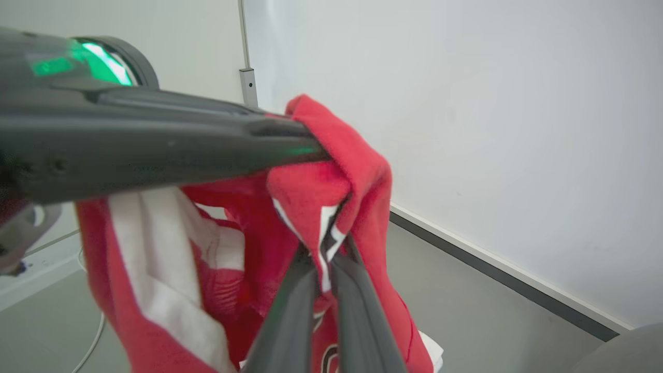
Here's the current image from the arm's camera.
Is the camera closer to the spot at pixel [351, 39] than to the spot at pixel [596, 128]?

nope

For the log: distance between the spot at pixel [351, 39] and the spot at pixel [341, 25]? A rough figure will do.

50 millimetres

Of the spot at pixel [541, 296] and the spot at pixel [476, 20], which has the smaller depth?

the spot at pixel [476, 20]

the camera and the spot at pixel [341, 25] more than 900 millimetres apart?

nope

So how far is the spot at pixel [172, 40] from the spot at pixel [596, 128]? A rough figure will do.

878 millimetres

